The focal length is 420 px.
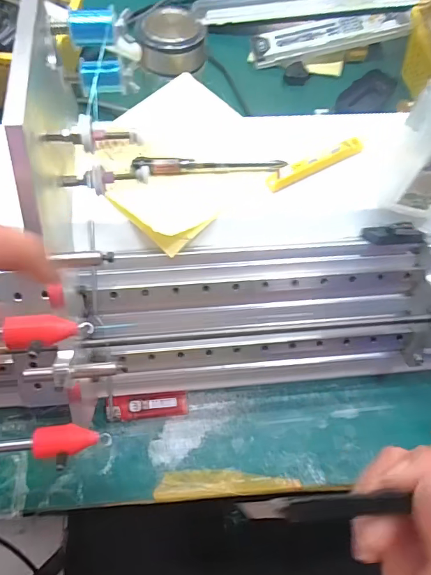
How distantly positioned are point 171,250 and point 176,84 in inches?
6.85

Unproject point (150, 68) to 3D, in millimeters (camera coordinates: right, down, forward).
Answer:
(-66, -225, 427)

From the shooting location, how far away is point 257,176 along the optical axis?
1.198 ft

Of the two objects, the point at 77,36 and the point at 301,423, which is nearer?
the point at 77,36

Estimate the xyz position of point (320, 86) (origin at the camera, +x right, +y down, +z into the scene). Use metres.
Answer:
(0.161, -0.308, 0.638)

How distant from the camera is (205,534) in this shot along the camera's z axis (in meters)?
0.45

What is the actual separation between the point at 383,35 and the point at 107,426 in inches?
26.36

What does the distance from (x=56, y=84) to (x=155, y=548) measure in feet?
1.47

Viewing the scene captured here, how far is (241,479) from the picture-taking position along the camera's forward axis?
38.4cm

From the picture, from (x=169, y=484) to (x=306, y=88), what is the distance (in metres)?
0.58

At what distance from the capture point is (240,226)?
370 mm

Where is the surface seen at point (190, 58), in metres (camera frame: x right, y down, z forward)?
(-0.025, -0.228, 0.416)

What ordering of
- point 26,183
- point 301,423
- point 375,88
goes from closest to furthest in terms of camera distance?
point 26,183
point 301,423
point 375,88

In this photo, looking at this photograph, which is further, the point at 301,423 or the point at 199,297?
the point at 301,423

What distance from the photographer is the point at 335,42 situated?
2.112ft

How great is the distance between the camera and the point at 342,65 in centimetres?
67.1

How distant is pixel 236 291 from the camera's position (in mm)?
348

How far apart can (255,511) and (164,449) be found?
19.5 cm

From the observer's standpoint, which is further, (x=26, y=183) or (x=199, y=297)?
(x=199, y=297)

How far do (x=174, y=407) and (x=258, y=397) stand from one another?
0.277 feet

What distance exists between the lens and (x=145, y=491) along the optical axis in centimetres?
37.7

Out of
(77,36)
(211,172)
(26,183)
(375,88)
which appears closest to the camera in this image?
(26,183)

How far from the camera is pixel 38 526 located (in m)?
1.03
